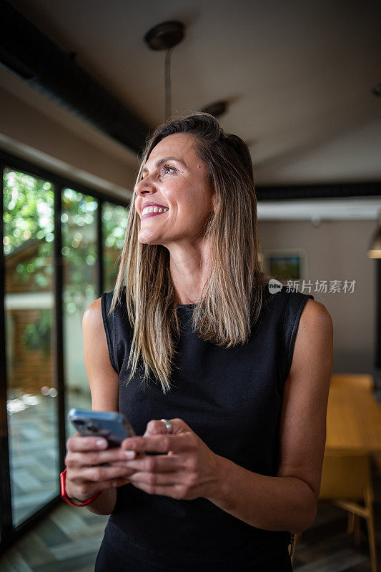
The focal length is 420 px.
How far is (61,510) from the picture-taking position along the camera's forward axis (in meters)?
3.55

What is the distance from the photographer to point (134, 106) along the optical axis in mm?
3213

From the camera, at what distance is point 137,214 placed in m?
1.17

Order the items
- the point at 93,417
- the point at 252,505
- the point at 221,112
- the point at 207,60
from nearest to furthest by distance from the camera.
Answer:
the point at 93,417 → the point at 252,505 → the point at 207,60 → the point at 221,112

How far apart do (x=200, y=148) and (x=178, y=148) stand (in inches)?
2.3

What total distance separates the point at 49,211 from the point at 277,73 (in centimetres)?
205

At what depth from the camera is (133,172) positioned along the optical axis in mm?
4480

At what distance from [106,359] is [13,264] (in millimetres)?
2257

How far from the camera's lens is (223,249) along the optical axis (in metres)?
1.10

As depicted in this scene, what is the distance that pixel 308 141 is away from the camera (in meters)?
4.39

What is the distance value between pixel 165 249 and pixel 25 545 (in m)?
2.86

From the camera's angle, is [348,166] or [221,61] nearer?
[221,61]

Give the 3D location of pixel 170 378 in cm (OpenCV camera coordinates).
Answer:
(-5, 22, 101)

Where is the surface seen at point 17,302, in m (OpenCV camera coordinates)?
(-1.29, 0.12, 3.13)

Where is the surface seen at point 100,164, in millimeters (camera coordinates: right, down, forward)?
(-829, -1116, 3881)

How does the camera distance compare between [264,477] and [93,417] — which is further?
[264,477]

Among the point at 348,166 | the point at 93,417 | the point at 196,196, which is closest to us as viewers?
the point at 93,417

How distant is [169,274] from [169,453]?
2.01 ft

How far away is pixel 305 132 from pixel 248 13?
2.17 meters

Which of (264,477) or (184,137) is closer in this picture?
(264,477)

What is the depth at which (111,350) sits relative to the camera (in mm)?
1079

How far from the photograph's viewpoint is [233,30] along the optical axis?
235 centimetres

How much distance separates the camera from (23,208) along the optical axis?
313 centimetres
